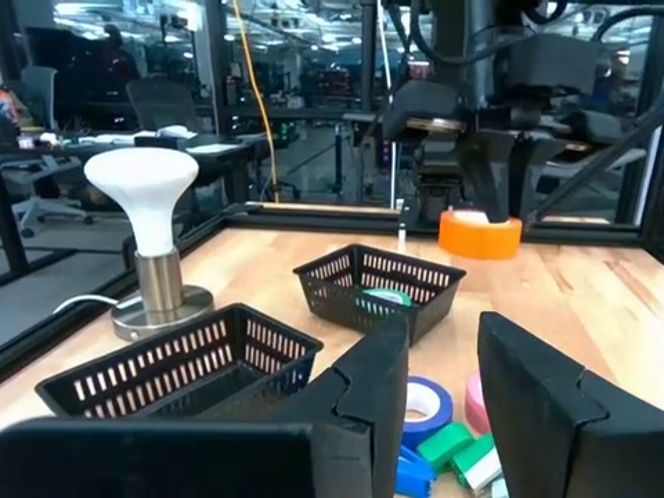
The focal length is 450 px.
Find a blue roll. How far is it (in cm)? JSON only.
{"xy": [428, 401], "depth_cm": 34.6}
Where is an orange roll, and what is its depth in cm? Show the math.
Pixel: (476, 240)
Opposite edges: (440, 228), (519, 242)
Span in the image = √((519 - 440)² + (242 - 228)²) = 80 px
True span ≈ 5.8 cm
Depth = focal length × true span / span in the image = 450 × 5.8 / 80 = 32.6 cm
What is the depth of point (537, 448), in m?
0.070
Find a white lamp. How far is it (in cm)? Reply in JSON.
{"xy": [144, 174], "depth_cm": 39.9}
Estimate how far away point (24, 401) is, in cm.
35.8
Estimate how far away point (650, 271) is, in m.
0.662
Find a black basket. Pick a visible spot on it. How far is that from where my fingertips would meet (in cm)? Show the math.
Where the fingertips would meet: pixel (441, 333), depth ≈ 11.0 cm
Black basket: pixel (360, 267), depth ≈ 56.5 cm
Ahead = object depth - fingertip depth = 56.5 - 11.0 = 45.5 cm
Right of the fingertips ≈ -5.9 cm
Down from the fingertips ≈ -0.3 cm
Total distance = √(ahead² + right² + down²) = √(45.5² + (-5.9)² + (-0.3)²) = 45.9 cm
